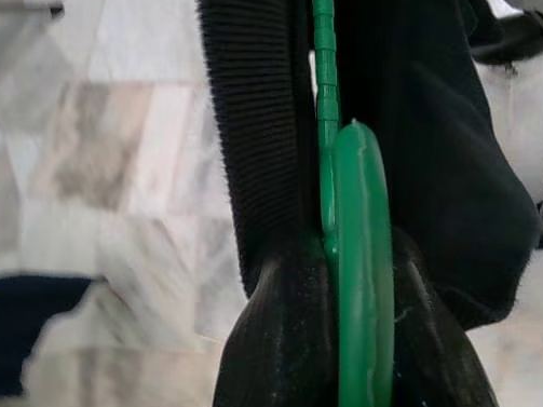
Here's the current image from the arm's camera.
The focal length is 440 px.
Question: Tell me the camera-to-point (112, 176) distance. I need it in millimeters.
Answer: 1086 millimetres

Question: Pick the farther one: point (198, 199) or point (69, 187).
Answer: Point (69, 187)

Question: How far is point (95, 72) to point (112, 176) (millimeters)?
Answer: 260 millimetres

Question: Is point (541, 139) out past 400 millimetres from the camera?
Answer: Yep

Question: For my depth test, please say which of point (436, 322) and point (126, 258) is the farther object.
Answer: Point (126, 258)

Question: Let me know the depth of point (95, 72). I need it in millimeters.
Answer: 1103 millimetres

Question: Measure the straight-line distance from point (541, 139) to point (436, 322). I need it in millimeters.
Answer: 712 millimetres

